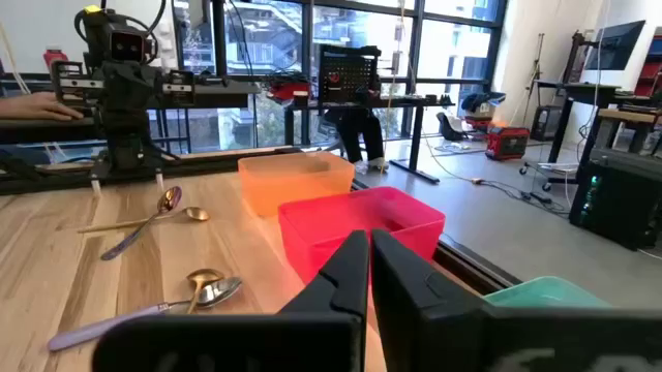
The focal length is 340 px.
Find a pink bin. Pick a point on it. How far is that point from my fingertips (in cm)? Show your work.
Where the fingertips would meet: at (369, 244), depth ≈ 10.9 cm
Pink bin: at (321, 220), depth ≈ 45.9 cm
Forward = object depth - fingertip depth = 45.9 - 10.9 = 35.0 cm
Right of the fingertips ≈ -3.2 cm
Down from the fingertips ≈ 2.8 cm
Straight-line distance = √(forward² + right² + down²) = √(35.0² + (-3.2)² + 2.8²) = 35.3 cm
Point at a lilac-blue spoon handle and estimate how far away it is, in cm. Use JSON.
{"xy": [88, 332], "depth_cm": 30.1}
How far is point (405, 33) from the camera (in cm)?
424.0
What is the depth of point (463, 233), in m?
2.354
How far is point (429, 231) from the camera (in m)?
0.392
